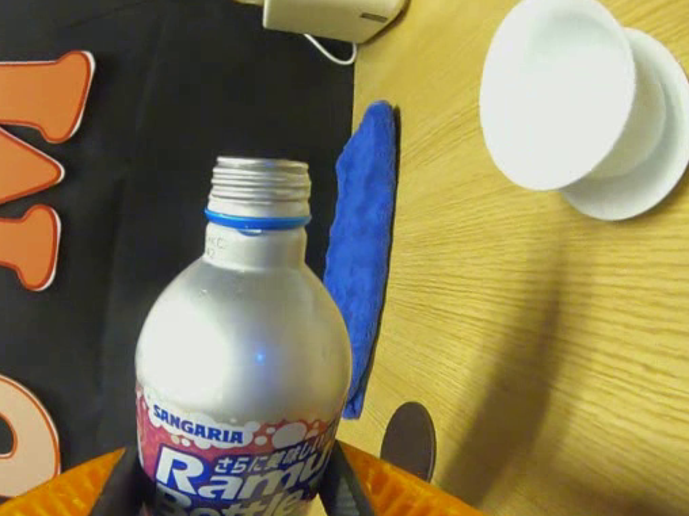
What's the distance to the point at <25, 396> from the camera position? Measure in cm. 42.0
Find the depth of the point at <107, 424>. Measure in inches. 18.2
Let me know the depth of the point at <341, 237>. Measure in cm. 48.3
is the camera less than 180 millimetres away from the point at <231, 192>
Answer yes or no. Yes.
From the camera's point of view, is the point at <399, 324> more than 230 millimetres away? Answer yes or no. Yes.
